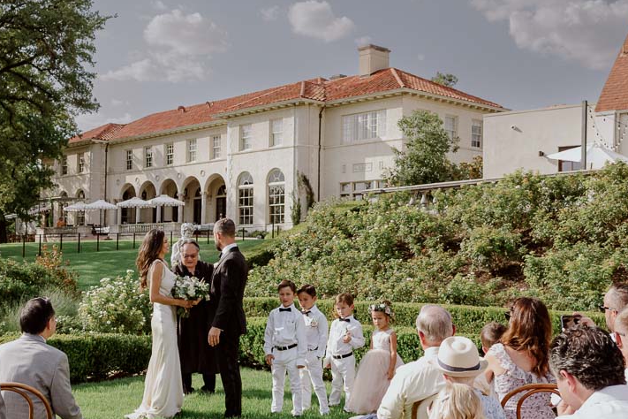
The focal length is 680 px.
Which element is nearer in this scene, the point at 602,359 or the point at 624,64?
the point at 602,359

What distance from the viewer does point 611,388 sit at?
108 inches

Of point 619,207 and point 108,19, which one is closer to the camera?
point 619,207

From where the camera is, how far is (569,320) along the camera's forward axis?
149 inches

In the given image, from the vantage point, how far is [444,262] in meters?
15.3

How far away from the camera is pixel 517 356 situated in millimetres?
4714

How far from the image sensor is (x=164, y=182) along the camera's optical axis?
46832 mm

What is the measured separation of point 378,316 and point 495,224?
9306 millimetres

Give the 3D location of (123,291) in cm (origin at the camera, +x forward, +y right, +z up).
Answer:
(1156, -335, -144)

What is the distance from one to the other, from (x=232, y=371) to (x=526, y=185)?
1051 centimetres

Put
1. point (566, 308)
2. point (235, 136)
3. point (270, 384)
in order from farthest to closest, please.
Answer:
point (235, 136) → point (566, 308) → point (270, 384)

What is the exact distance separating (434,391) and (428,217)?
41.0ft

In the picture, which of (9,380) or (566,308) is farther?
(566,308)

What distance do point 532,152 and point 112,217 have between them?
3405cm

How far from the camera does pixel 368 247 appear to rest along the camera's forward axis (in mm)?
16555

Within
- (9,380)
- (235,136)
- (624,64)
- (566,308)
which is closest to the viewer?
(9,380)

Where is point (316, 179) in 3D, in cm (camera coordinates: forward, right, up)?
(3926, -3, 169)

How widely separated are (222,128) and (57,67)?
651 inches

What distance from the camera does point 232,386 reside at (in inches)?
298

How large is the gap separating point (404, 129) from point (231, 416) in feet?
91.4

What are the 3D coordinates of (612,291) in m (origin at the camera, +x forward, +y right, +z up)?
(5.15, 2.02, -0.58)

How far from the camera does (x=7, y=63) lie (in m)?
27.5

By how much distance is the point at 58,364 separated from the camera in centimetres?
441
